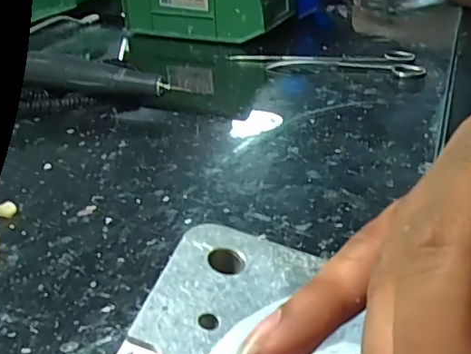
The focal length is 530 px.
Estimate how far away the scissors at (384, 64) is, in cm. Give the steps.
Edge pixels: (228, 60), (415, 60)
Real size across the line of sight ≈ 17.1 cm
Apparent size = 415 − 228 = 187 px
Depth = focal length × real size ÷ apparent size = 530 × 17.1 ÷ 187 = 48.5 cm
